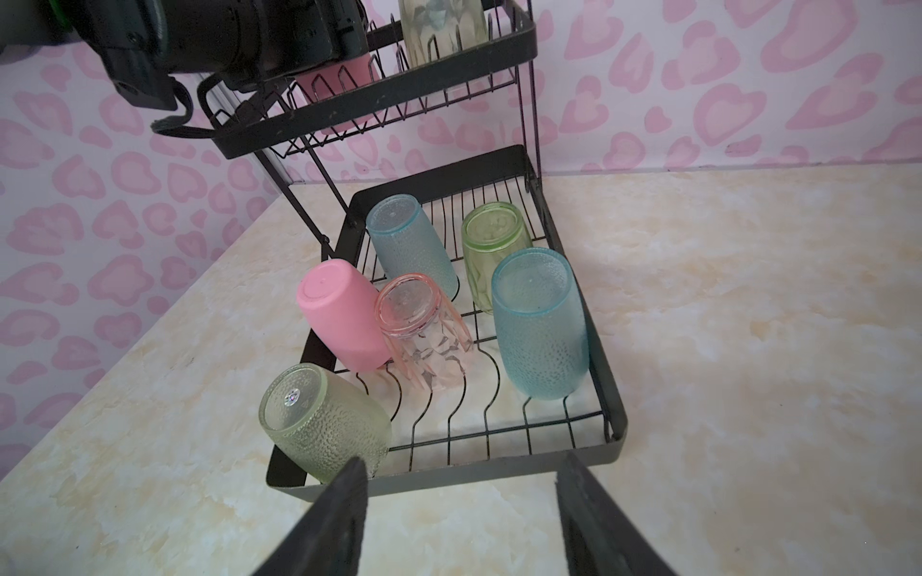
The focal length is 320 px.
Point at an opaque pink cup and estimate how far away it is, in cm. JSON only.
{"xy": [337, 294], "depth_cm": 29.2}
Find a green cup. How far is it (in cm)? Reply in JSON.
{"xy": [494, 233], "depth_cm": 30.8}
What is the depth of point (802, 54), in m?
0.361
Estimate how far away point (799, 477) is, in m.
0.233
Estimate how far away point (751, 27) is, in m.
0.360
